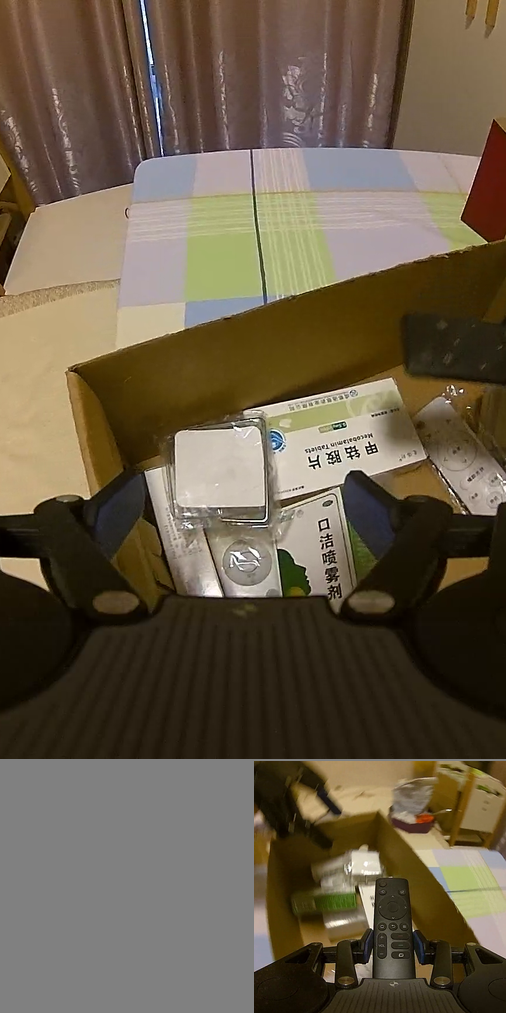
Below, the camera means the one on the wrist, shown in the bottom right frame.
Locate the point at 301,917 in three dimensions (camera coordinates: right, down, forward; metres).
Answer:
(-0.148, 0.056, 0.279)

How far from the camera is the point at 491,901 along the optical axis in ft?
1.065

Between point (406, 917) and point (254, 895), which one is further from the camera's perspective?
point (254, 895)

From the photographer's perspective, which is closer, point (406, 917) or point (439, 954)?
point (439, 954)

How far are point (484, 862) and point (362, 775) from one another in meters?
1.375

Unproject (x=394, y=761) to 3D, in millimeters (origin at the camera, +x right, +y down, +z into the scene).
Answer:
(106, -1135, 1159)

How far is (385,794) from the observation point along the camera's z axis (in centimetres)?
126.8

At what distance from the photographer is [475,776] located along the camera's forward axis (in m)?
0.625

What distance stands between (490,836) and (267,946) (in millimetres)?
1336

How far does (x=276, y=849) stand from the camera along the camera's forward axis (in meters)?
0.244

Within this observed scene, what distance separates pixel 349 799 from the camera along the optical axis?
3.848 feet

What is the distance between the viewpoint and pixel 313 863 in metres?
0.311

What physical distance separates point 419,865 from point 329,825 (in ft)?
0.562

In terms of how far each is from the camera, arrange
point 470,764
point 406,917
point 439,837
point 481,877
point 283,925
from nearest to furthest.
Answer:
1. point 406,917
2. point 283,925
3. point 481,877
4. point 439,837
5. point 470,764

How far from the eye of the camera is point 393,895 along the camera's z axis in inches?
5.66

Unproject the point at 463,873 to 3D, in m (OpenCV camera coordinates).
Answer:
(0.209, -0.035, 0.370)

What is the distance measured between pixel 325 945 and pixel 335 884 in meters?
0.117

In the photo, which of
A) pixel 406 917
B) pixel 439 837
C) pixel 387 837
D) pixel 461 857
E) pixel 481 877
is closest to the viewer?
pixel 406 917

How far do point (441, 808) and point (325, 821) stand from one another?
94.3 cm

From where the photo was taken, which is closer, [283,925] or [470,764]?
[283,925]

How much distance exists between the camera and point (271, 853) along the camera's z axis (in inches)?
8.71

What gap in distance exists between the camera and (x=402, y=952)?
11.2cm

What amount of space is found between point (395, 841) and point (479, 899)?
9.32 inches
